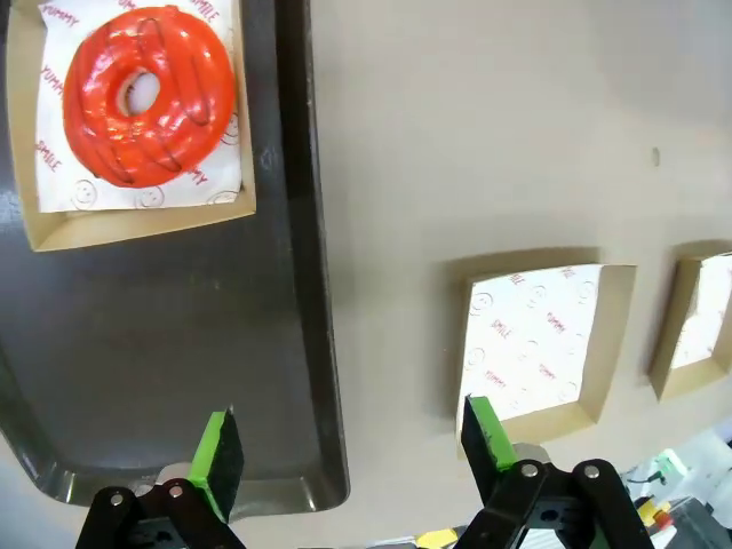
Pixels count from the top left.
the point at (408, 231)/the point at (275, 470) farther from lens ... the point at (275, 470)
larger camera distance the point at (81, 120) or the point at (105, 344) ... the point at (105, 344)
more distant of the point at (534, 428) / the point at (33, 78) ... the point at (534, 428)
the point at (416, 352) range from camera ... 277 mm
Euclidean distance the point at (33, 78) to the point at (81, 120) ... 62 mm
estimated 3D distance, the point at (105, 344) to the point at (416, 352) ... 211 mm
